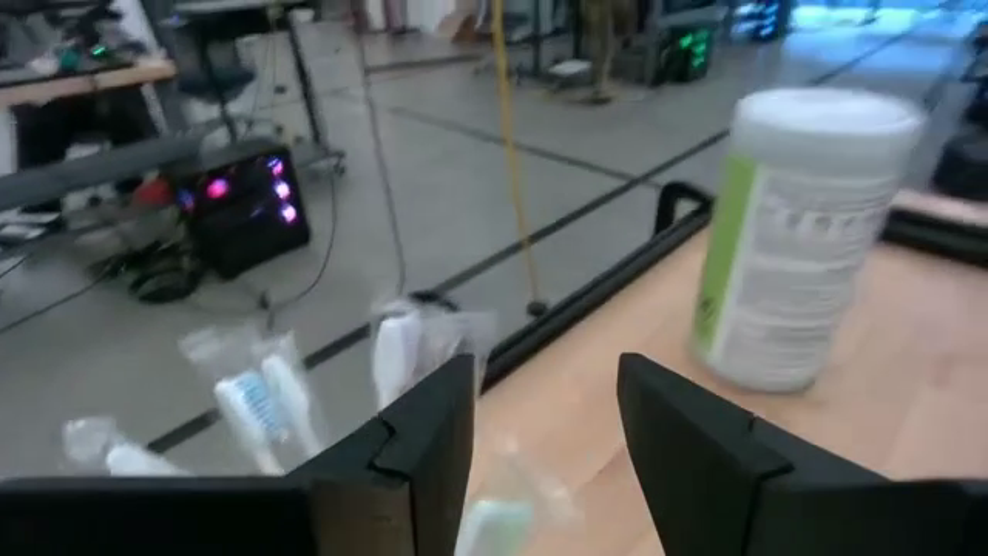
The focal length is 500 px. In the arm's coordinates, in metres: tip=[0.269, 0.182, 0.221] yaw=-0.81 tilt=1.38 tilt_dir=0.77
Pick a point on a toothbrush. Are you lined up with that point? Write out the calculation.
Toothbrush: at (300, 406)
Going straight down, the gripper lands: below the picture
Gap right in the picture ~ -0.093 m
Gap up in the picture ~ 0.062 m
Picture right, in the arm's axes = (cos(yaw), sin(yaw)) = (cos(-0.81), sin(-0.81)) = (0.689, -0.724)
Picture up, in the arm's axes = (-sin(yaw), cos(yaw)) = (0.724, 0.689)
Move = gap right * picture right + gap up * picture up = -0.093 * (0.689, -0.724) + 0.062 * (0.724, 0.689) = (-0.019, 0.110) m
Target = tip + move = (0.269, 0.182) + (-0.019, 0.110) = (0.250, 0.292) m
Length of the move = sqrt((-0.019)**2 + 0.110**2) = 0.112 m
Lined up (within 0.02 m)? 0.112 >= 0.02, so no
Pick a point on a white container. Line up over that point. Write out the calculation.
White container: at (825, 141)
Going straight down, the gripper lands: below the picture
Gap right in the picture ~ 0.182 m
Gap up in the picture ~ 0.211 m
Picture right, in the arm's axes = (cos(yaw), sin(yaw)) = (cos(-0.81), sin(-0.81)) = (0.689, -0.724)
Picture up, in the arm's axes = (-sin(yaw), cos(yaw)) = (0.724, 0.689)
Move = gap right * picture right + gap up * picture up = 0.182 * (0.689, -0.724) + 0.211 * (0.724, 0.689) = (0.278, 0.014) m
Target = tip + move = (0.269, 0.182) + (0.278, 0.014) = (0.547, 0.196) m
Length of the move = sqrt(0.278**2 + 0.014**2) = 0.278 m
Already lined up (within 0.02 m)? 0.278 >= 0.02, so no
